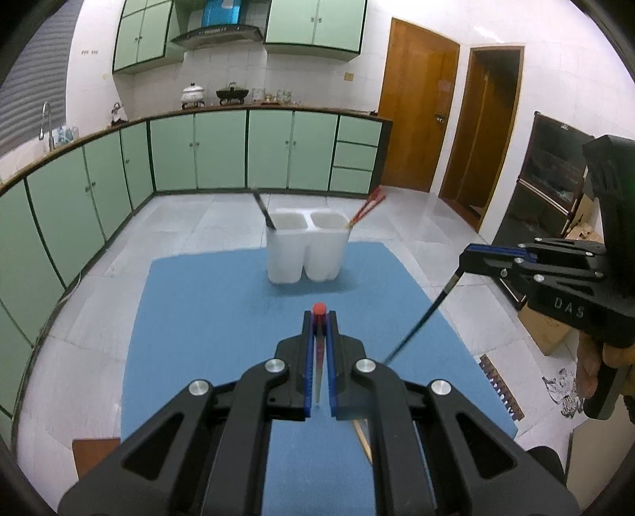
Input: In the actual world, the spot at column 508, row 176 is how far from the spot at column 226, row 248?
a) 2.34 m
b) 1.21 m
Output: a)
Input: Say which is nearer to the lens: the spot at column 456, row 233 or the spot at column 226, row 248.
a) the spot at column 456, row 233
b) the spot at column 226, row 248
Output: b)
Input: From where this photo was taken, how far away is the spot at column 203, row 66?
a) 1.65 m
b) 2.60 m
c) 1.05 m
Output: a)
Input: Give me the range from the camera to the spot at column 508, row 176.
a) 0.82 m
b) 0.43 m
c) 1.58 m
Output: c)
